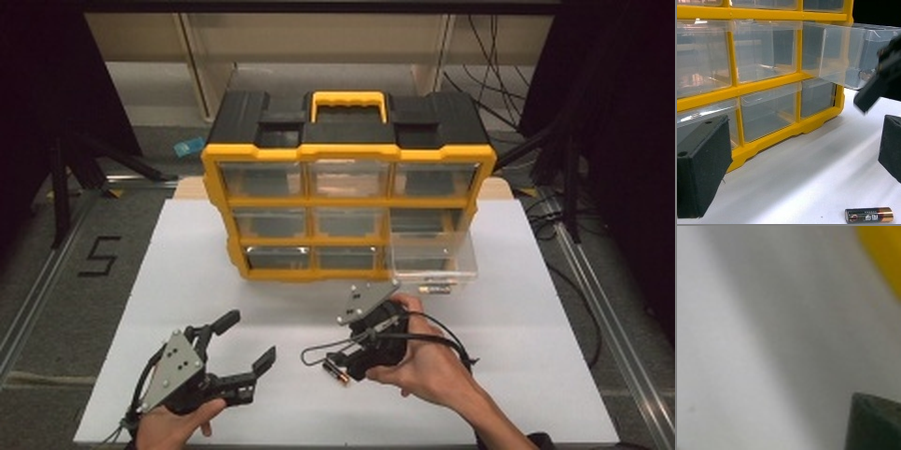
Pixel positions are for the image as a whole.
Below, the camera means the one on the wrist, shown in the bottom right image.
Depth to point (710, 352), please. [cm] 23.0 cm.
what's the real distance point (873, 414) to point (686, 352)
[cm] 14.7 cm.
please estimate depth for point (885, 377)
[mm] 254 mm.
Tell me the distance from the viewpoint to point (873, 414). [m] 0.097 m.
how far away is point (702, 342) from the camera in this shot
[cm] 23.2 cm.
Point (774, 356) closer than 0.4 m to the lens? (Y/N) Y.
